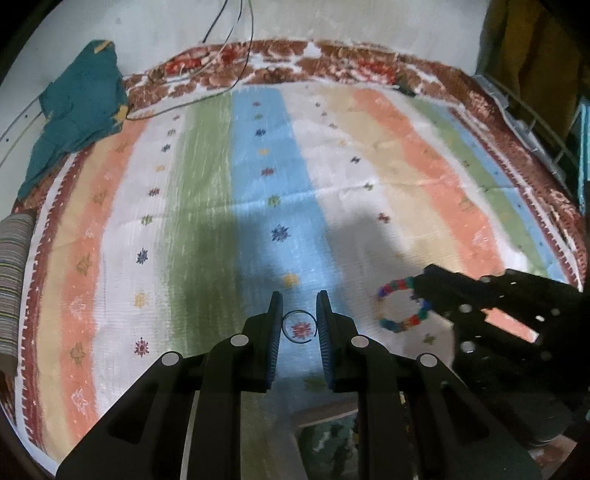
> Does the spot at (172,193) or the spot at (283,60) sit farther from the camera? Tell me briefly.
The spot at (283,60) is further.
> Please give distance of the spot at (172,193) from the spot at (343,201). A rough figure will do. Tell me briefly.
I'd say 25 cm.
> The spot at (227,359) — depth? A rough figure will do. Tell me briefly.
The spot at (227,359) sits about 7 cm away.
> Using depth, how far is the spot at (227,359) from the spot at (283,60)? A rough figure will do. Tell me briefly.
Just about 81 cm.
